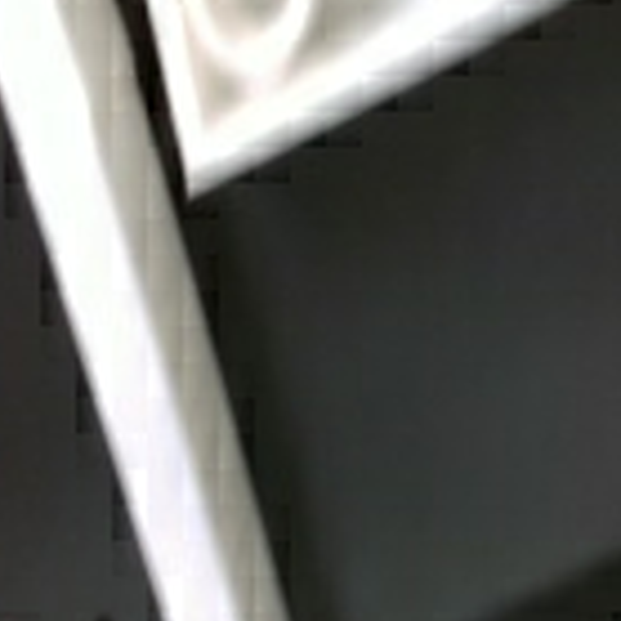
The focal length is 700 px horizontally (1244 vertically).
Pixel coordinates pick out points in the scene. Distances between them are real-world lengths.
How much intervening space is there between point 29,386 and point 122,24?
0.077 metres

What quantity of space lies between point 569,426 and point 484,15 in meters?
0.087

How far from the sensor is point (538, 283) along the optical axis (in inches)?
8.13

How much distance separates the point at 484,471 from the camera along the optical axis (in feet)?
0.725

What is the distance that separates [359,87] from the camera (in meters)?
0.174

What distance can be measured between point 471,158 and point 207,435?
0.091 meters

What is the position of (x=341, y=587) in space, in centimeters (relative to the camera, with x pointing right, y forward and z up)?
(1.1, 23.7, -5.3)

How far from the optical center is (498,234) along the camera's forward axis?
20.5 centimetres

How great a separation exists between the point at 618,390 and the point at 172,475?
134 mm

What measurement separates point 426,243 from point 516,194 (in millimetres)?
27

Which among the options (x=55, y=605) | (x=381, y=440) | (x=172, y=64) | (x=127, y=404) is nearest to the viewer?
(x=172, y=64)

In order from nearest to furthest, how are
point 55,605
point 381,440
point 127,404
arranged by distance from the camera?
point 127,404 → point 381,440 → point 55,605

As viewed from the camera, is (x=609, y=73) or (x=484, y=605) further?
(x=484, y=605)

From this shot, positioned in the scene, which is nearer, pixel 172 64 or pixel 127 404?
pixel 172 64

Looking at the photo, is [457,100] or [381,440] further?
[381,440]

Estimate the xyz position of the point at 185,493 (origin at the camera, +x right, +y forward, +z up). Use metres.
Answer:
(-0.035, 0.203, -0.029)

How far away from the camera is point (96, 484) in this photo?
24.3 centimetres

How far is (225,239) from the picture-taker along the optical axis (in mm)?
219

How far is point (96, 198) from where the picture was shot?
0.634ft

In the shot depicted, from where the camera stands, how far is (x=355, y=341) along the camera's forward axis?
219 mm

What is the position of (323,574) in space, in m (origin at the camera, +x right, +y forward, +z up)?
(0.005, 0.237, -0.050)

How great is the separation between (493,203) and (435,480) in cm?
5.5

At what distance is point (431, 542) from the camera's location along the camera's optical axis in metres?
0.229
